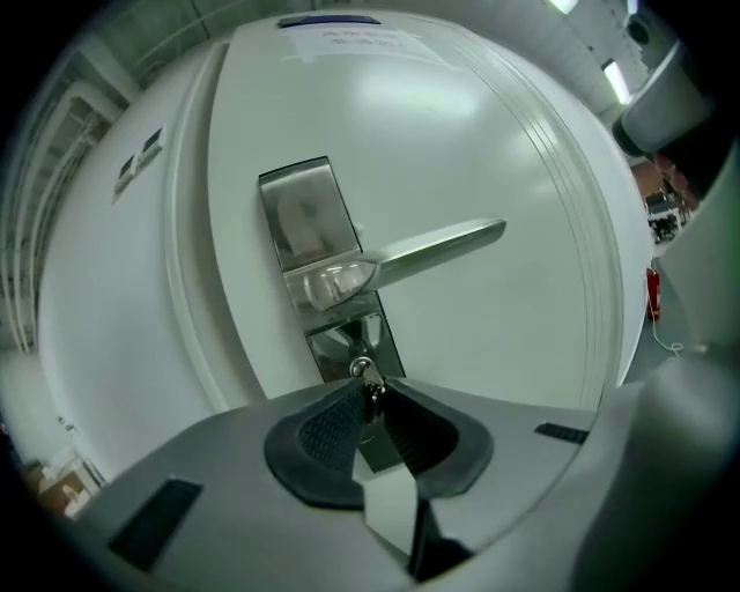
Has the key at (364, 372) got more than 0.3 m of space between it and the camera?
Nope
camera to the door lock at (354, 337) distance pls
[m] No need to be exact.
Around 0.14 m
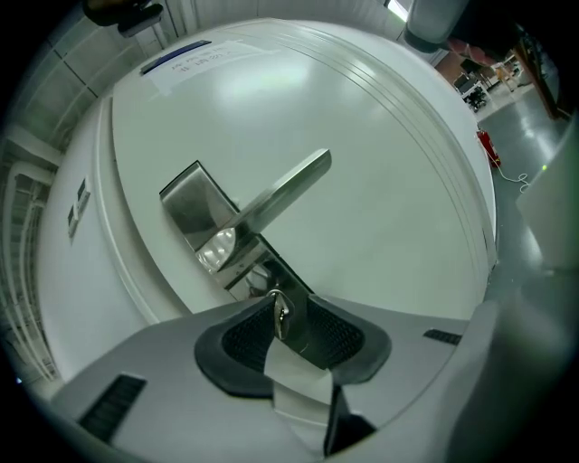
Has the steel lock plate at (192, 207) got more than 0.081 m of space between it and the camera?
Yep
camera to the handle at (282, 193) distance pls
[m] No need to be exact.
Around 0.10 m
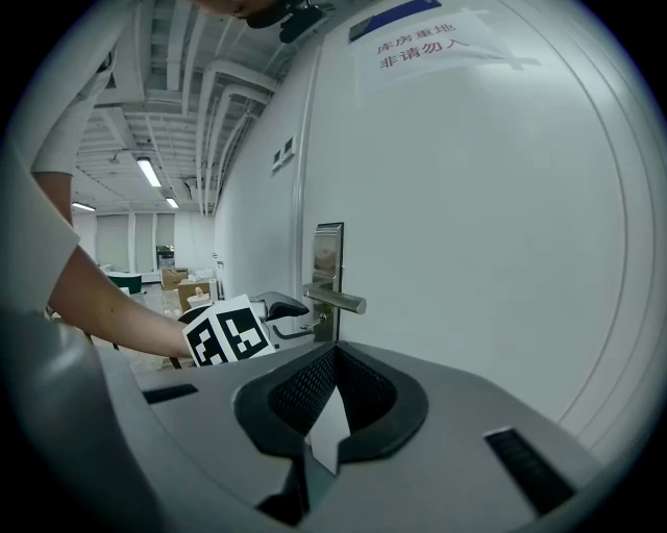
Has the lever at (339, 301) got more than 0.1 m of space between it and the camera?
Yep
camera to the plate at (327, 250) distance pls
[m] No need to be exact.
Around 0.30 m
